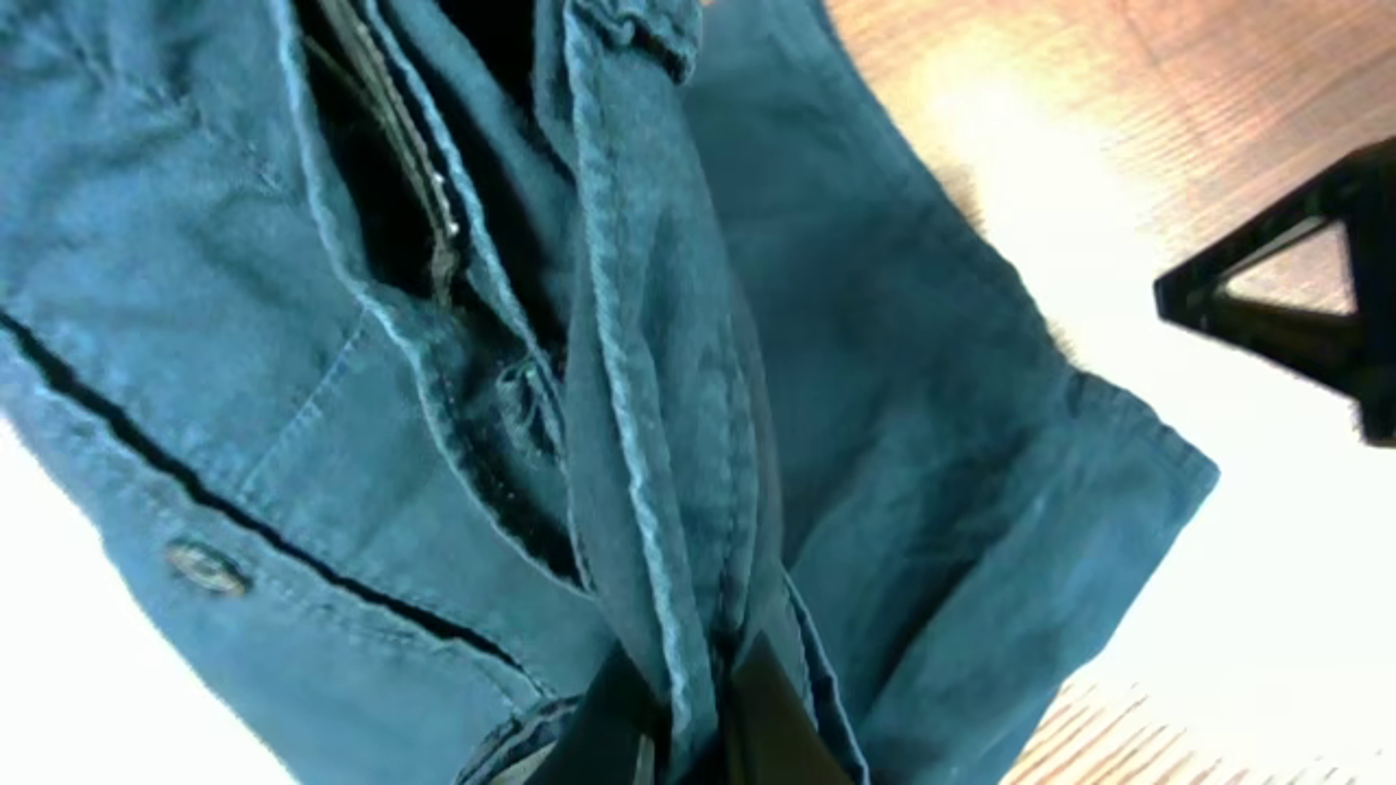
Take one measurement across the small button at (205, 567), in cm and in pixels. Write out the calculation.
Actual span ≈ 2.7 cm
Endpoints: (169, 545), (248, 593)
Apparent span = √((248 - 169)² + (593 - 545)²) = 92 px
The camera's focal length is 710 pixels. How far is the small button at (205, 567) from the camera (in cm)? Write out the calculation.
Distance from the camera = focal length × actual span / apparent span = 710 × 2.7 / 92 = 20.8 cm
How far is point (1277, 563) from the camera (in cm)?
26.6
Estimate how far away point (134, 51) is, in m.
0.222
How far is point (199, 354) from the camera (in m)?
0.210
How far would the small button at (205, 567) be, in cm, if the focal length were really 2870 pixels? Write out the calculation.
Distance from the camera = focal length × actual span / apparent span = 2870 × 2.7 / 92 = 84.2 cm
